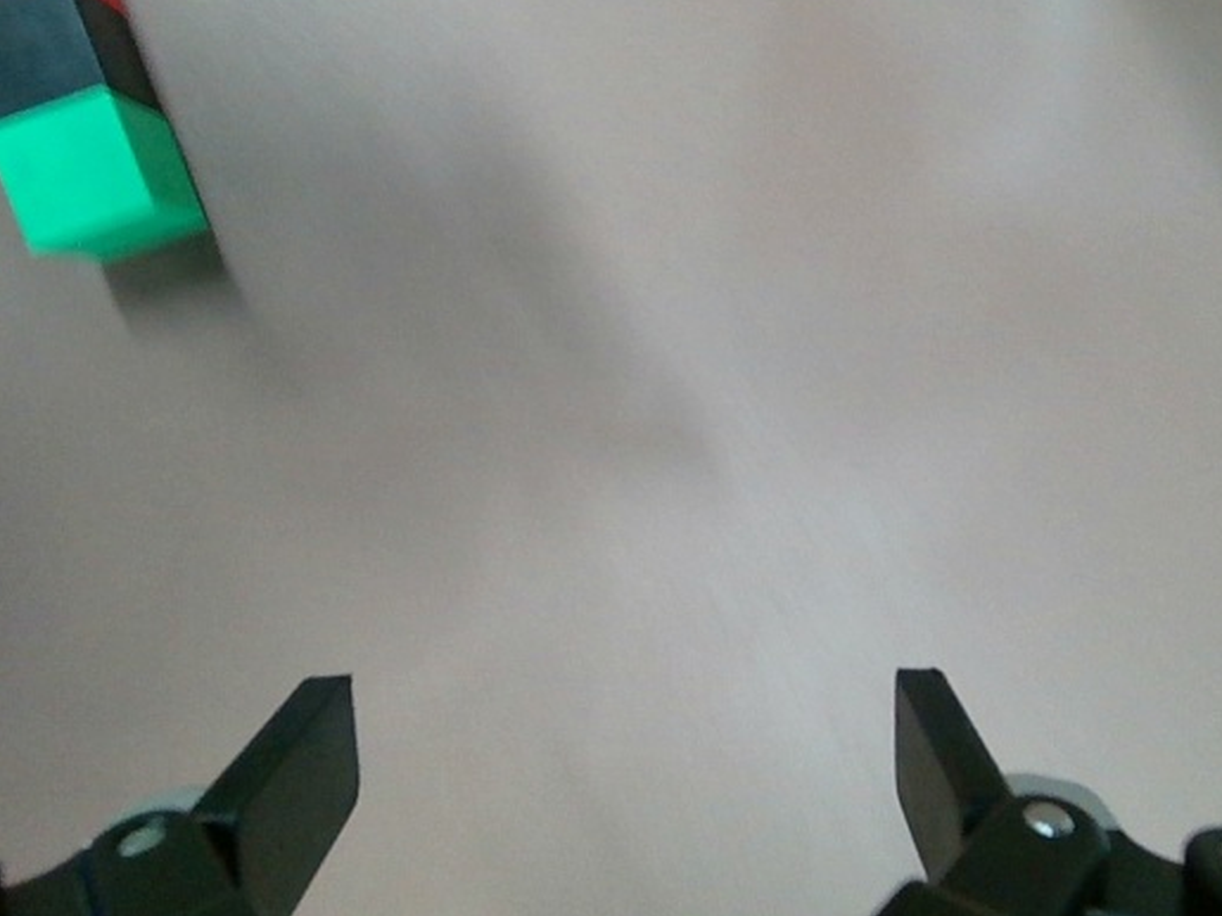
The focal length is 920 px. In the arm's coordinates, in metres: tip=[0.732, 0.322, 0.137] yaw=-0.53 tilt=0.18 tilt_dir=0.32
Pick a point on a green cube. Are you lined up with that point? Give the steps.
Green cube: at (93, 172)
Where the gripper would land: (602, 545)
Error right in the image ≈ -0.131 m
Error up in the image ≈ 0.110 m
Image right, in the arm's axes = (cos(yaw), sin(yaw)) = (cos(-0.53), sin(-0.53)) = (0.863, -0.506)
Image up, in the arm's axes = (-sin(yaw), cos(yaw)) = (0.506, 0.863)
Move = error right × image right + error up × image up = -0.131 × (0.863, -0.506) + 0.110 × (0.506, 0.863) = (-0.057, 0.161) m
Target = tip + move = (0.732, 0.322) + (-0.057, 0.161) = (0.675, 0.483) m
Length of the move = √((-0.057)² + 0.161²) = 0.171 m
Lined up (within 0.02 m)? 0.171 ≥ 0.02, so no
